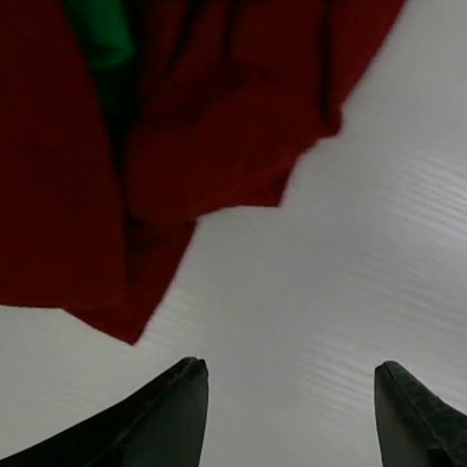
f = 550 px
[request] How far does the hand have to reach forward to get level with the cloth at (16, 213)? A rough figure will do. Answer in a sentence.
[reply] The approach depth from the fingertips to the cloth at (16, 213) is about 0.06 meters.
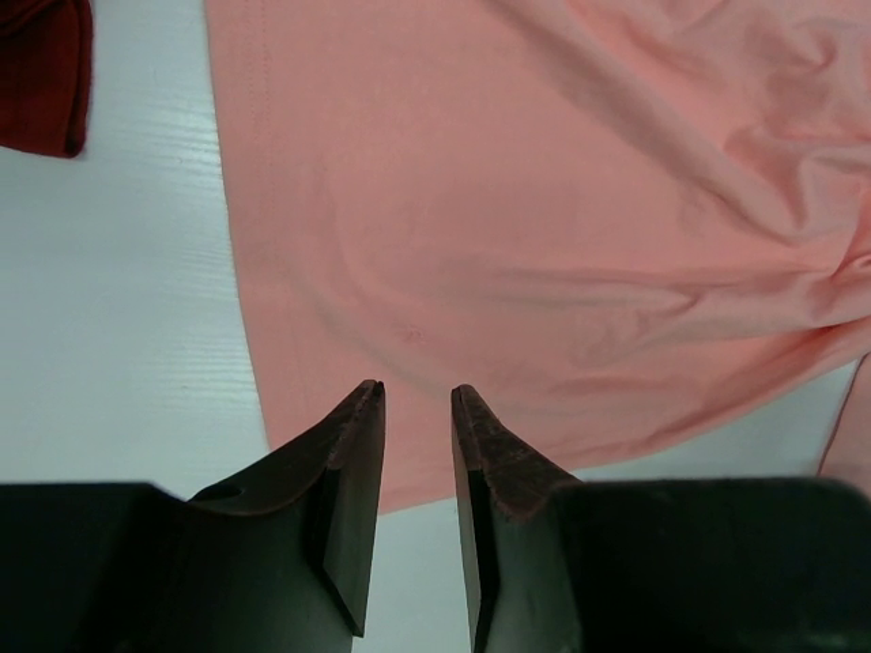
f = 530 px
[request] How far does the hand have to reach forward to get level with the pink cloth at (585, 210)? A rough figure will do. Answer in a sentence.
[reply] The approach depth from the fingertips to the pink cloth at (585, 210) is about 0.13 meters.
